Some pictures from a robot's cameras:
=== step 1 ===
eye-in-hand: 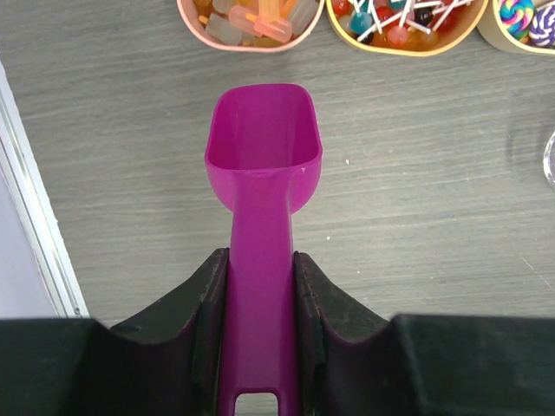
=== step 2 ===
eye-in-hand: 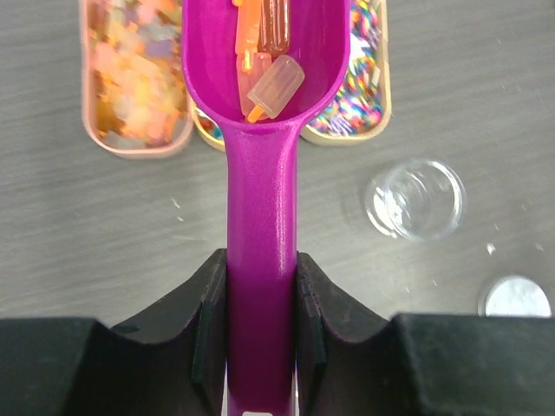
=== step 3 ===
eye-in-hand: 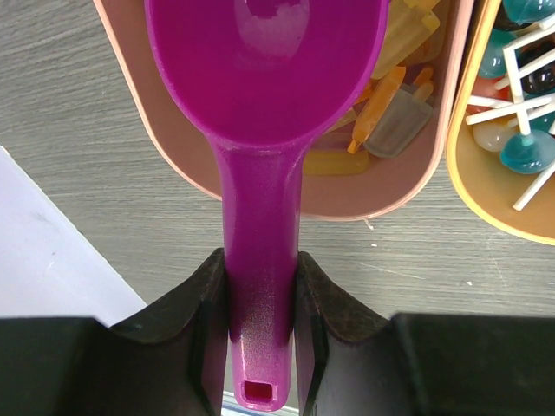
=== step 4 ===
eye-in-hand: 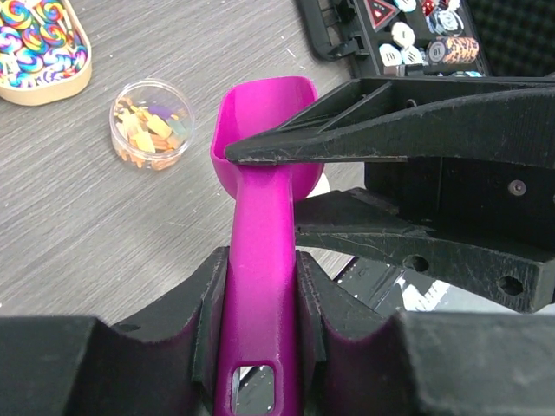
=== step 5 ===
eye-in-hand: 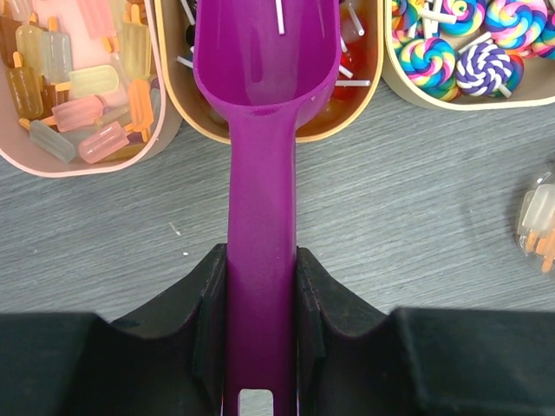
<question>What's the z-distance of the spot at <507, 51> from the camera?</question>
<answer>~19.3 cm</answer>
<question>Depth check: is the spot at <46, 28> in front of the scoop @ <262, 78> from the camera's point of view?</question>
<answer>No</answer>
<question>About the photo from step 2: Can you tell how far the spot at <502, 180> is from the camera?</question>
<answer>~46.1 cm</answer>
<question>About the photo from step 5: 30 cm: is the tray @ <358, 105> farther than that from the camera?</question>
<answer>No</answer>
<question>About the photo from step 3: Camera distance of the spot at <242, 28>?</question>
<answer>~9.7 cm</answer>
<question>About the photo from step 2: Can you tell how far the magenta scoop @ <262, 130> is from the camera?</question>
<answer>~11.9 cm</answer>
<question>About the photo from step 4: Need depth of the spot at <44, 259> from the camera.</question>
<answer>~35.5 cm</answer>
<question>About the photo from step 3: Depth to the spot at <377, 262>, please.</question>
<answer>~22.0 cm</answer>
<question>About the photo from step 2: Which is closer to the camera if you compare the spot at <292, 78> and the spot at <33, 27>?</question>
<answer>The spot at <292, 78></answer>
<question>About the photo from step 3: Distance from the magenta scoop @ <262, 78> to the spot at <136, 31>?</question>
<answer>~5.3 cm</answer>
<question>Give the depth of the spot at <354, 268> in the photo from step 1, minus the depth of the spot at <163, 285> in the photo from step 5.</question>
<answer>11.0 cm</answer>
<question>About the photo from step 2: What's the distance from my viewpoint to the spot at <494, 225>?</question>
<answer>~45.4 cm</answer>
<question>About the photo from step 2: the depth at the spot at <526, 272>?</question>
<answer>~45.6 cm</answer>
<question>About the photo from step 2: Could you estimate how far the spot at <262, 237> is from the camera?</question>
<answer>~11.9 cm</answer>
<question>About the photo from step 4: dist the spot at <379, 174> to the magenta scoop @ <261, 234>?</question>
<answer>~9.3 cm</answer>
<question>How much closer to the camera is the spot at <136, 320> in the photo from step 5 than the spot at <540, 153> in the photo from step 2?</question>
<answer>39.7 cm</answer>
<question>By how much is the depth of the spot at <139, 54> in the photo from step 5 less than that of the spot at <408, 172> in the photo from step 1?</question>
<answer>12.8 cm</answer>
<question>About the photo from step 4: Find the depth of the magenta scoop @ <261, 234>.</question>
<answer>~12.7 cm</answer>
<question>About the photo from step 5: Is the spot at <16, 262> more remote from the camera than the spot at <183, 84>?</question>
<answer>Yes</answer>
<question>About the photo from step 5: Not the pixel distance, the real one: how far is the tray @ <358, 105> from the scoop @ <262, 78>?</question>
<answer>~4.6 cm</answer>
